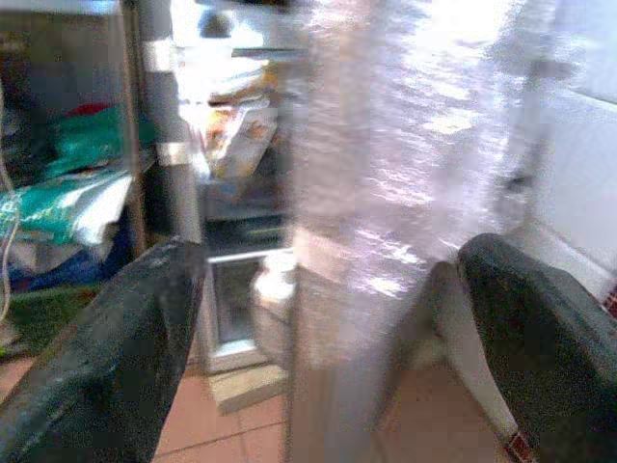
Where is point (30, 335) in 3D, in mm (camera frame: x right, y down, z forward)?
(-649, 249, 905)

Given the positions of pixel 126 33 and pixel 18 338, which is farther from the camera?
pixel 18 338

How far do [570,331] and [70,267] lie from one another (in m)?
0.99

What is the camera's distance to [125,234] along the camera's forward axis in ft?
2.71

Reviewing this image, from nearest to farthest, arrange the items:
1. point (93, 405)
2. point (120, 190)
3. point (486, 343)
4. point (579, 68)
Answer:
point (93, 405) < point (486, 343) < point (579, 68) < point (120, 190)

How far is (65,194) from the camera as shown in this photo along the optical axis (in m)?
0.70

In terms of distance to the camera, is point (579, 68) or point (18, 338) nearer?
point (579, 68)

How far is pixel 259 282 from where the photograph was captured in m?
0.50

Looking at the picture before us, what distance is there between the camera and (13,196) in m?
0.71

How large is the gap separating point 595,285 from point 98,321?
0.73 metres

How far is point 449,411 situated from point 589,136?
0.63 metres

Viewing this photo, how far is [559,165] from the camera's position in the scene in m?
0.64

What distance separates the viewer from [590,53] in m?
0.58

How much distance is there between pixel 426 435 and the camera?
32.68 inches

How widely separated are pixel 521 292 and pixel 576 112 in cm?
68.5

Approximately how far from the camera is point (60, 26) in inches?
33.92

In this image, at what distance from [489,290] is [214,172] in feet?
2.45

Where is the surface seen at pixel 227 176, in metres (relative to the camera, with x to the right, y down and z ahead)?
(-0.164, -0.106, 0.789)

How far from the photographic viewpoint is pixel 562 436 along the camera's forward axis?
66 millimetres

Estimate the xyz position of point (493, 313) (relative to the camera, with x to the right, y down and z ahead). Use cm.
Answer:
(4.0, 1.9, 8.5)

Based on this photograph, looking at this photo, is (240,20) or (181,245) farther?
(240,20)

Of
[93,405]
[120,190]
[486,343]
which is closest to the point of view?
[93,405]
